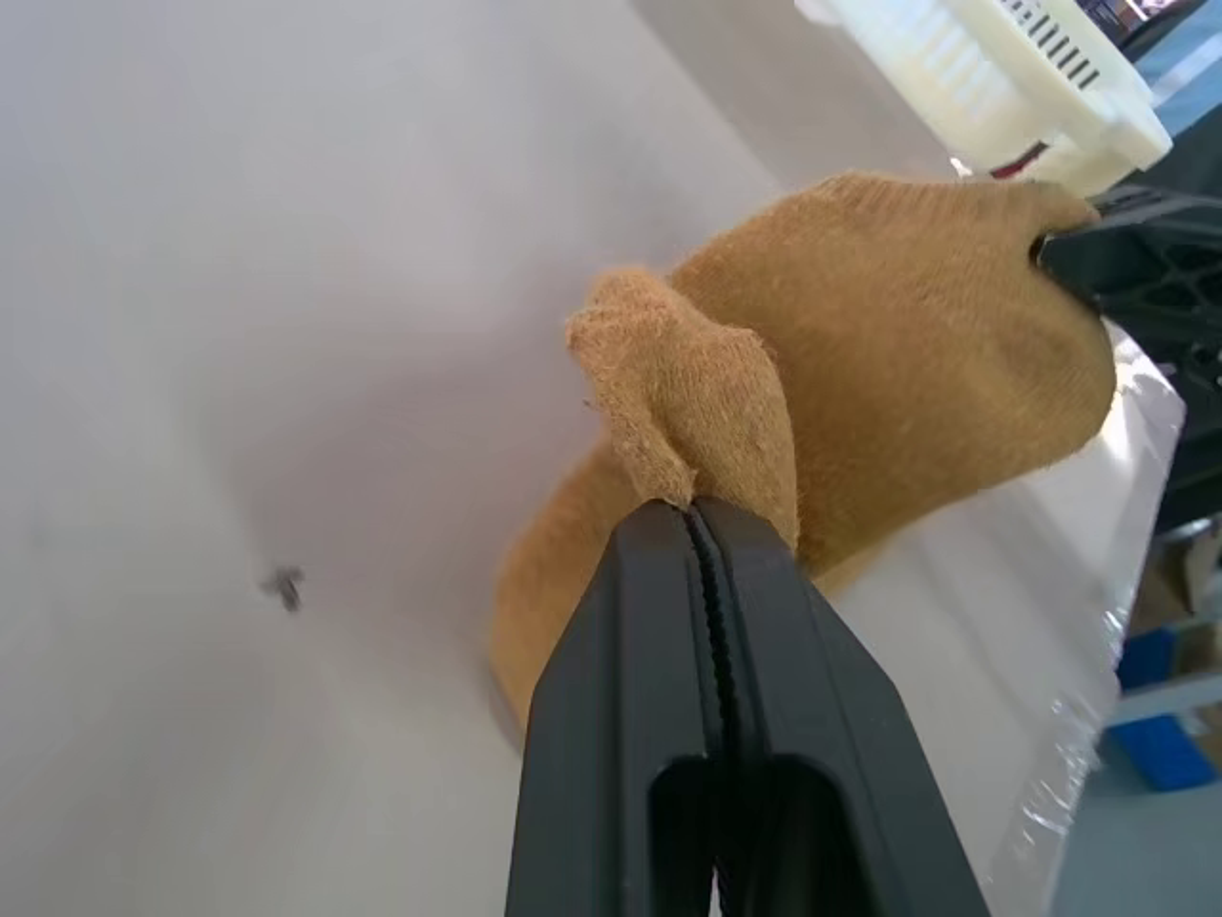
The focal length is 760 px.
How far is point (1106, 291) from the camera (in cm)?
15.8
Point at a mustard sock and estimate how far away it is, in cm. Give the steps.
Position in the image: (898, 362)
Edge pixels: (701, 251), (852, 558)
Size in pixels = sqrt((852 - 701)^2 + (558 - 251)^2) = 342 px
Real size: about 6.7 cm
Depth = focal length * real size / size in pixels = 760 * 6.7 / 342 = 14.9 cm
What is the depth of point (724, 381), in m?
0.103
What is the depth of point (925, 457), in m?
0.145
